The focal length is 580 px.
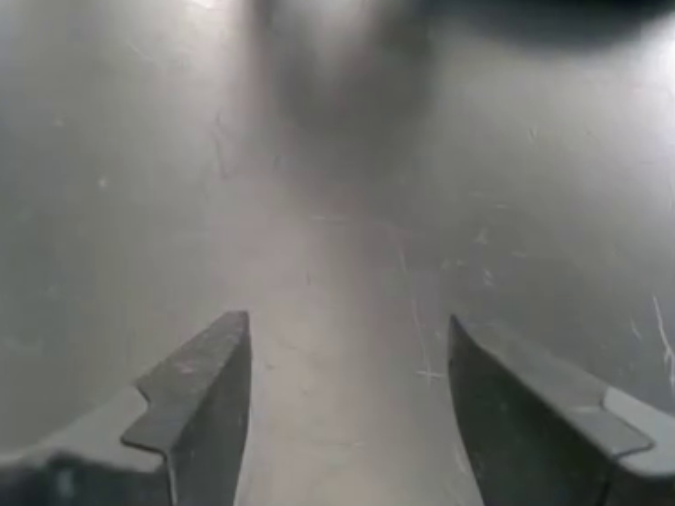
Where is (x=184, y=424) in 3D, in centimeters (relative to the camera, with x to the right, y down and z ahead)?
(-1.7, 1.9, 6.3)

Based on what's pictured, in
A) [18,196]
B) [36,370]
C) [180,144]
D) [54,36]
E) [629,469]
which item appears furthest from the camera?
[54,36]

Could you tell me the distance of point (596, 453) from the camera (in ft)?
0.214

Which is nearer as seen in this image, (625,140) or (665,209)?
(665,209)

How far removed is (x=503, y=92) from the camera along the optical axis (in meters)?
0.308

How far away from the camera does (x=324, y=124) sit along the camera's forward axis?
0.888 feet

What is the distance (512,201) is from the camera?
257 mm

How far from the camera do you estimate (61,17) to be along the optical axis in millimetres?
296

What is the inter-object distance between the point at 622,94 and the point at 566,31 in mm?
62

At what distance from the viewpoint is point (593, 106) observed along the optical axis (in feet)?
1.024

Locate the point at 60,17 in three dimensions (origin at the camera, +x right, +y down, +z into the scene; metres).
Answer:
(-0.146, -0.125, 0.295)

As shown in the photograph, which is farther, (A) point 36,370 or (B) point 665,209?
(B) point 665,209

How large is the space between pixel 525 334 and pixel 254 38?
0.204 m

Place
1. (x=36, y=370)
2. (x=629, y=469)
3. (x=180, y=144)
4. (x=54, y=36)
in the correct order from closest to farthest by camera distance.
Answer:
(x=629, y=469) < (x=36, y=370) < (x=180, y=144) < (x=54, y=36)

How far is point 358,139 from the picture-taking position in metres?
0.268

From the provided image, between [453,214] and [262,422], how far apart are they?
12.0cm

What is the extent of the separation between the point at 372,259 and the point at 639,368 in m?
0.102

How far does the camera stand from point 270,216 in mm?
230

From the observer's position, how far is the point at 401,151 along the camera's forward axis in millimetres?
267

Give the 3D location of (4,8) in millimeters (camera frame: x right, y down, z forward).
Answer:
(-176, -130, 293)

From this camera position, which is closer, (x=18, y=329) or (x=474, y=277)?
(x=18, y=329)

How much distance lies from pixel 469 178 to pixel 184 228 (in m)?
0.126

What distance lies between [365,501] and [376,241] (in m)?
0.099
